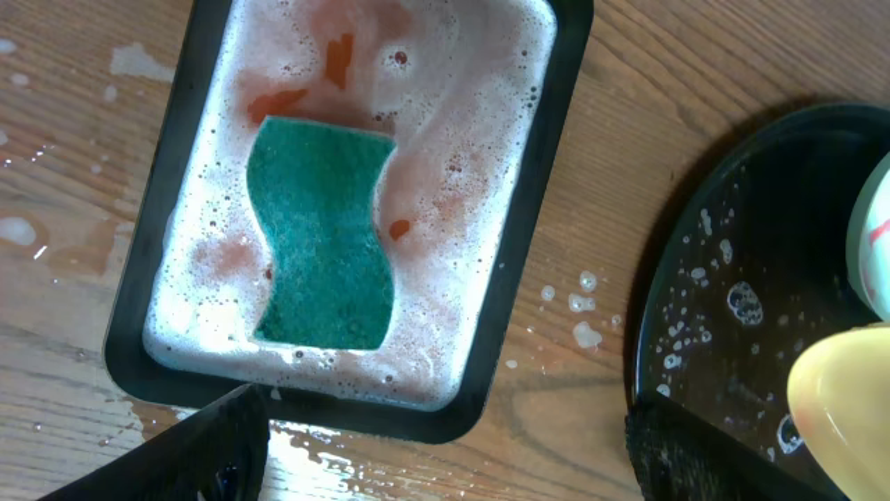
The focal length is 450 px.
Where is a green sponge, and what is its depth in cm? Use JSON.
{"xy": [316, 162], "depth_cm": 22.2}
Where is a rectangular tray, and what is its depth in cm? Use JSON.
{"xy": [162, 384], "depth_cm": 21.8}
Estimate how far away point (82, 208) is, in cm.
22.4
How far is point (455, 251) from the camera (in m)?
0.27
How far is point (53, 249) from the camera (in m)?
0.22
